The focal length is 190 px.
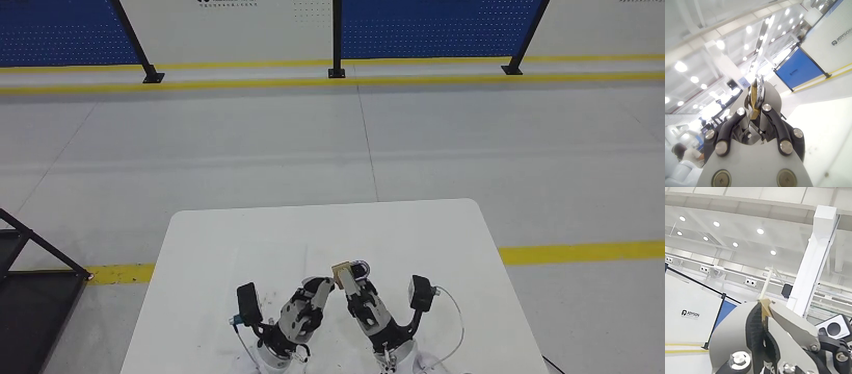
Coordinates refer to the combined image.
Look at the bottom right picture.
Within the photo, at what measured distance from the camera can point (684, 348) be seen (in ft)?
9.850

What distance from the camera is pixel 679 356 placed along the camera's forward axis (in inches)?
100.49

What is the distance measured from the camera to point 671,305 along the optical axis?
8.878 ft

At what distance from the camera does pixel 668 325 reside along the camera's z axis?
2725 millimetres

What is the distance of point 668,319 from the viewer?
2.711m

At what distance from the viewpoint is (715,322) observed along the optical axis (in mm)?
3669

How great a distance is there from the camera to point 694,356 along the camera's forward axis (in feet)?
9.218
